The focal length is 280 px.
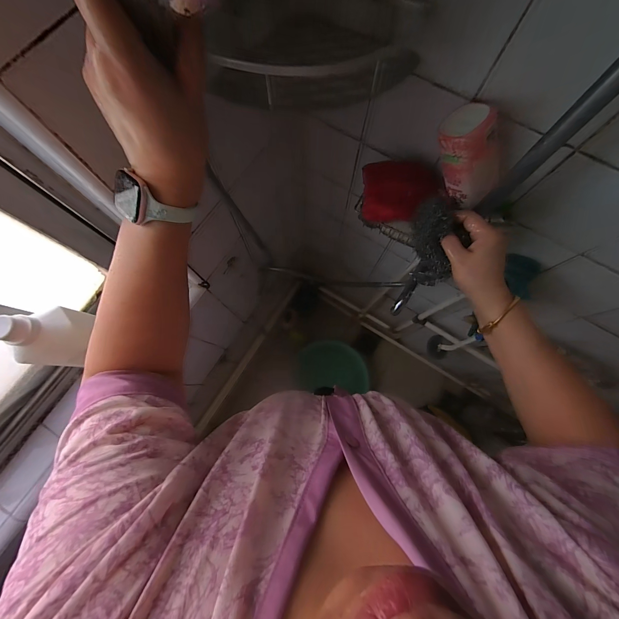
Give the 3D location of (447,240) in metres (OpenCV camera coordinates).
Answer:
(0.187, -0.093, 0.377)

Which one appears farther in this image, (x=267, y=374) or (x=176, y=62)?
(x=267, y=374)

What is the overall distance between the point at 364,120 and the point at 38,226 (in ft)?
1.841

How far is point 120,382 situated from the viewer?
0.270 meters

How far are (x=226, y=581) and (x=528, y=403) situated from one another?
39.5 centimetres

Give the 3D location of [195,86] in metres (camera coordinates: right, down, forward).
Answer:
(-0.086, -0.168, 0.210)

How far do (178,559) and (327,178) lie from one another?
0.731 metres

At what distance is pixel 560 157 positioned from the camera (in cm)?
38.8

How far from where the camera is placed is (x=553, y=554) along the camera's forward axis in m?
0.197

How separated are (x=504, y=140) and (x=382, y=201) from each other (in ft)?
0.614

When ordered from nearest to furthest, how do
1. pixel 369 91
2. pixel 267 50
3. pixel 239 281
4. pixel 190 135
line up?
pixel 190 135
pixel 369 91
pixel 267 50
pixel 239 281

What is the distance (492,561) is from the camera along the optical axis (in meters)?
0.180

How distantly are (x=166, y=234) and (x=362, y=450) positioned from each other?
0.943 feet

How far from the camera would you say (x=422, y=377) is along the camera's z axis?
1579 mm

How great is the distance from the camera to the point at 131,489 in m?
0.206

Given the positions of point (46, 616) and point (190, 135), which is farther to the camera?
point (190, 135)

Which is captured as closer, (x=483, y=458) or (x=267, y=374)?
(x=483, y=458)

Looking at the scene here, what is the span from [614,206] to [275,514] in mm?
604

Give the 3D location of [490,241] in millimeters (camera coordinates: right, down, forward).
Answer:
(229, -85, 352)

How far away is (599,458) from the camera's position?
28.4 centimetres

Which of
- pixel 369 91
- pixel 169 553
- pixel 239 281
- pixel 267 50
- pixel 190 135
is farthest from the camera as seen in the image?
pixel 239 281

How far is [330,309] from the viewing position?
4.793ft

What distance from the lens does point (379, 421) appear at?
337mm
